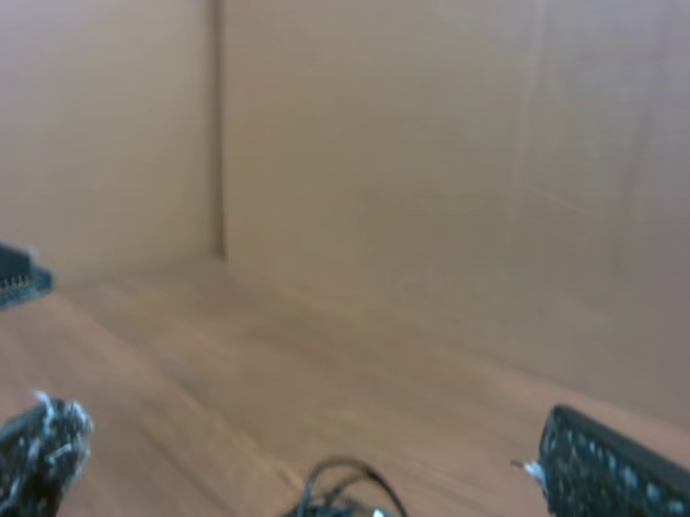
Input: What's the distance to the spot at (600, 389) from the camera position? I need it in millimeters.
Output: It's roughly 627 mm from the lens.
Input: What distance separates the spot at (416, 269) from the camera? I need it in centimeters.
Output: About 78.5 cm.
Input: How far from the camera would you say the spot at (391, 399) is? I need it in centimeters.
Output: Maybe 61.4 cm.
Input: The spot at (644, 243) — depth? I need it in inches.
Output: 22.3 in, roughly.
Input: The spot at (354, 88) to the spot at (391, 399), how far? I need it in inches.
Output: About 20.2 in apart.
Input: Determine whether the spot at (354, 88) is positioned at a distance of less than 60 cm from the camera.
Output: No.
